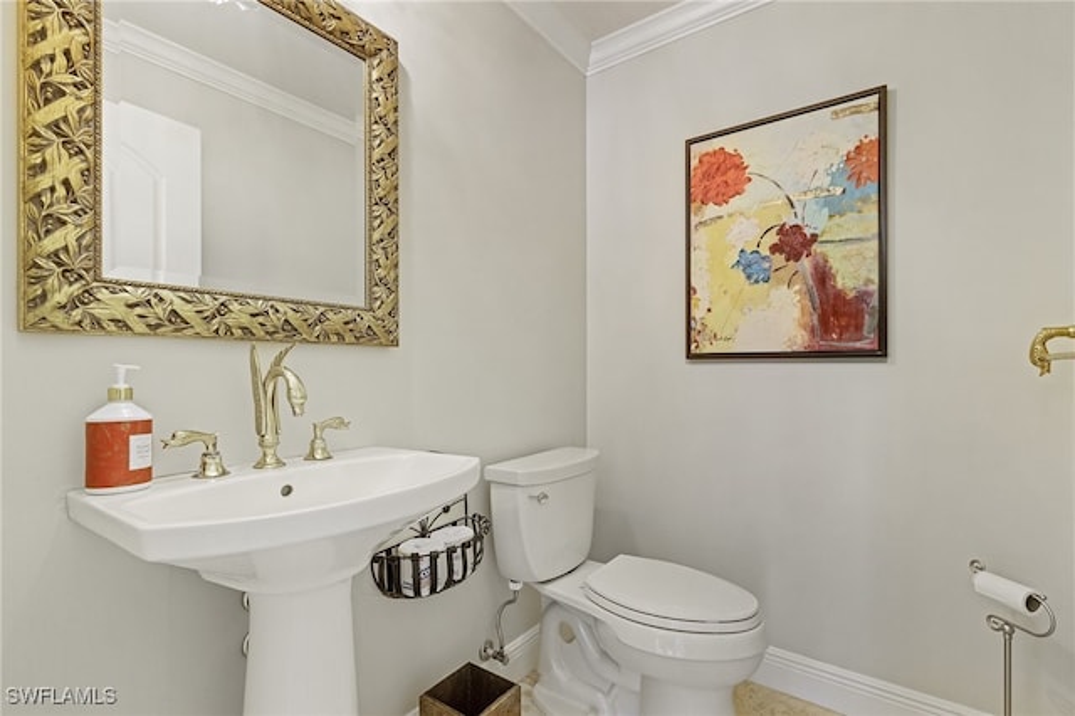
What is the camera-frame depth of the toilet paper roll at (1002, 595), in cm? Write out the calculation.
Opposite edges: (971, 577), (1039, 607)
Physical size across the line of sight ≈ 17.9 cm
Size in the image = √((1039 - 971)² + (607 - 577)²) = 74 px
Focal length ≈ 520 px
Depth = focal length × physical size / size in the image = 520 × 17.9 / 74 = 125.8 cm
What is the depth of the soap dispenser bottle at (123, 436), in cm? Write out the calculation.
Opposite edges: (119, 363), (118, 491)
Physical size across the line of sight ≈ 20.6 cm
Size in the image = √((119 - 118)² + (491 - 363)²) = 128 px
Depth = focal length × physical size / size in the image = 520 × 20.6 / 128 = 83.7 cm
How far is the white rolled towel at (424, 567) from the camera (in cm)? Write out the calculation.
Opposite edges: (420, 537), (420, 597)
Physical size across the line of sight ≈ 14.0 cm
Size in the image = 597 - 537 = 60 px
Depth = focal length × physical size / size in the image = 520 × 14.0 / 60 = 121.3 cm
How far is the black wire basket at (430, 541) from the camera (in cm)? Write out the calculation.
Opposite edges: (378, 591), (488, 521)
Physical size across the line of sight ≈ 30.8 cm
Size in the image = √((488 - 378)² + (591 - 521)²) = 130 px
Depth = focal length × physical size / size in the image = 520 × 30.8 / 130 = 123.2 cm
